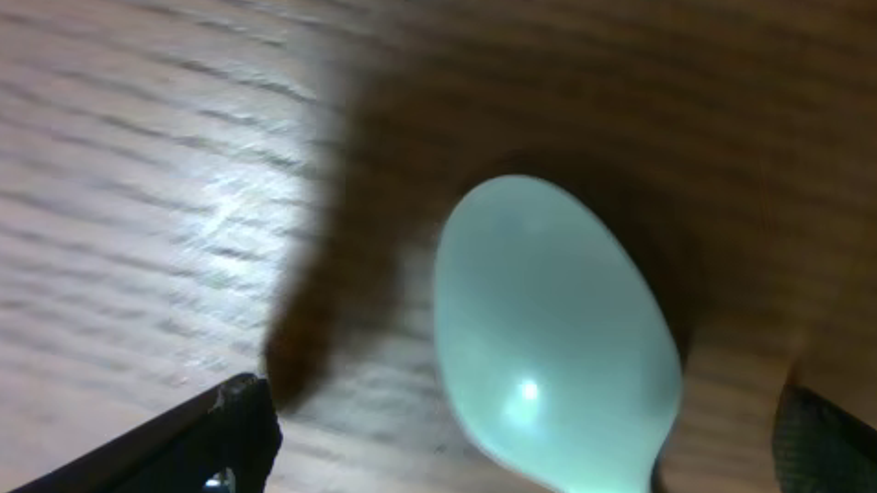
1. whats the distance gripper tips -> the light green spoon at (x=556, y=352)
1.8 cm from the fingertips.
